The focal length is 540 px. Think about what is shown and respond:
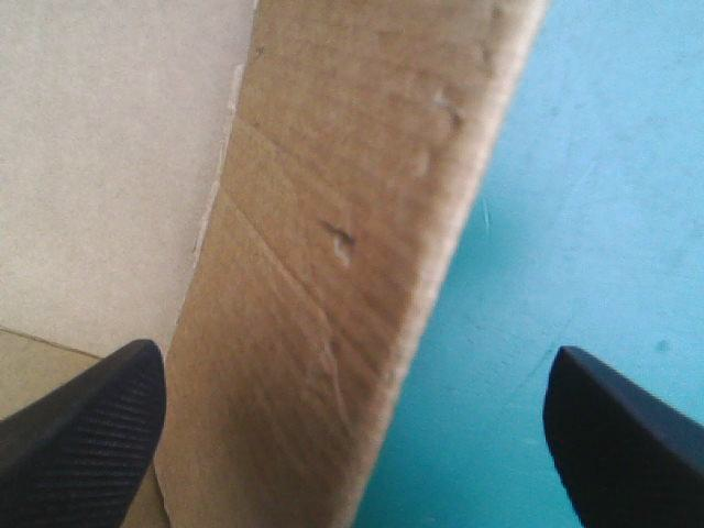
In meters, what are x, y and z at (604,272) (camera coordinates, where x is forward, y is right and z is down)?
(0.177, 0.082, 0.011)

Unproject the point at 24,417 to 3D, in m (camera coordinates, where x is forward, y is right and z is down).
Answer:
(0.085, -0.050, 0.028)

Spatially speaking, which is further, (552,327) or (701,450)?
(552,327)

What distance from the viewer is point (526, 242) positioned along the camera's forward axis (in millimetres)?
177

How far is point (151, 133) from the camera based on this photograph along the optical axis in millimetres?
177

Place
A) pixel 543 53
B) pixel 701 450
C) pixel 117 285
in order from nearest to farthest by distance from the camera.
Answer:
pixel 701 450, pixel 543 53, pixel 117 285

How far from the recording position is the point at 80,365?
193 mm

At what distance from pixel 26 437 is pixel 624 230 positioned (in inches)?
6.53

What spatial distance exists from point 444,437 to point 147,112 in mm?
151

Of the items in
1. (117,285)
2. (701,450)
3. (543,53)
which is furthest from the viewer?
(117,285)

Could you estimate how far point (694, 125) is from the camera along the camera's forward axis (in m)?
0.163

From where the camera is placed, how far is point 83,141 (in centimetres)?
18.0

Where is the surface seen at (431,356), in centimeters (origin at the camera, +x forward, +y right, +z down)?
(19.0, 2.8, 4.1)

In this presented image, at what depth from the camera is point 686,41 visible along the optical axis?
0.157 meters

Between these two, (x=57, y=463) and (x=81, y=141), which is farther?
(x=81, y=141)

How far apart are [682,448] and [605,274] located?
0.342 feet

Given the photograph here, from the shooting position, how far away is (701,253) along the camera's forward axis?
0.173 m

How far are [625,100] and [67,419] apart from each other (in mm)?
163

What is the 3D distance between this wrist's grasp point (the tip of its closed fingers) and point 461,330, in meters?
0.074

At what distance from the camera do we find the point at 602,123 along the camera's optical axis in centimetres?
16.5

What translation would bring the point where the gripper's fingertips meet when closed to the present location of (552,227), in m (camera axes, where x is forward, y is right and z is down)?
(0.052, 0.063, -0.036)

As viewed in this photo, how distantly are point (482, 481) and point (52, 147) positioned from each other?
0.190 meters

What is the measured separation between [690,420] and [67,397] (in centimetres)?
10.3

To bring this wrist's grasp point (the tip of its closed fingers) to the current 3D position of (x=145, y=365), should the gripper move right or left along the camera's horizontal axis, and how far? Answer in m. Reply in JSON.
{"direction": "left", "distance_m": 0.043}

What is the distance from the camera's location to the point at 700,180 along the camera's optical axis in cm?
16.7

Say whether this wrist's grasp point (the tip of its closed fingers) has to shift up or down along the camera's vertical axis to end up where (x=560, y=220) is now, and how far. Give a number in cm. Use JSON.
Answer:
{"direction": "up", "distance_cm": 3.8}
